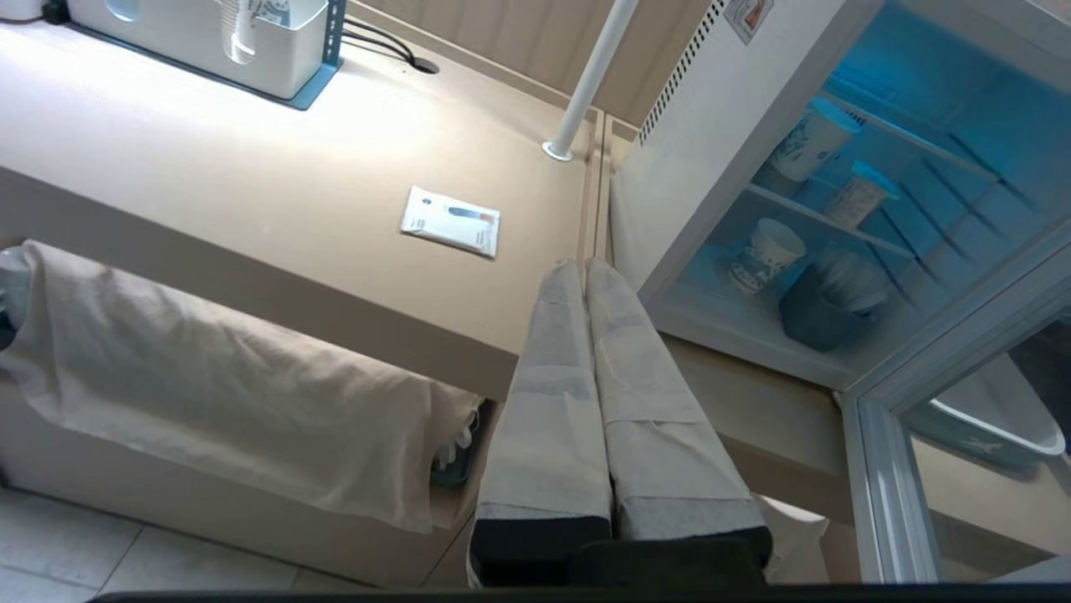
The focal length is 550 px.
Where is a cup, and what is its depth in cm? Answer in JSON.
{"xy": [775, 248], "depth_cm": 72.9}
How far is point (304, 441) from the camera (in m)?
0.93
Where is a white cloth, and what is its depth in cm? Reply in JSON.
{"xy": [146, 367], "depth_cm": 88.6}
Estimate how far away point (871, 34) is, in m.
0.66
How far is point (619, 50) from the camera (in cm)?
105.9
